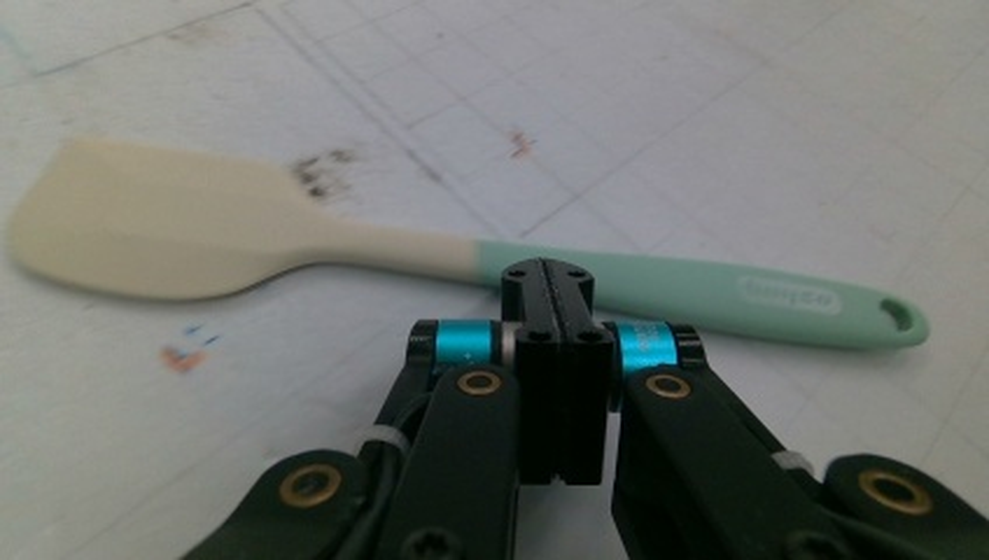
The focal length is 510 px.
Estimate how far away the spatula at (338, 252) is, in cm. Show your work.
Actual size ≈ 21.5 cm
Edges: (21, 202), (919, 344)
Apparent size = √((919 - 21)² + (344 - 202)²) = 909 px
Distance from the camera = focal length × actual size / apparent size = 510 × 21.5 / 909 = 12.1 cm
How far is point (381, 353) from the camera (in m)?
0.109
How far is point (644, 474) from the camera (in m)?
0.063
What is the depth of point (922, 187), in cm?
15.2
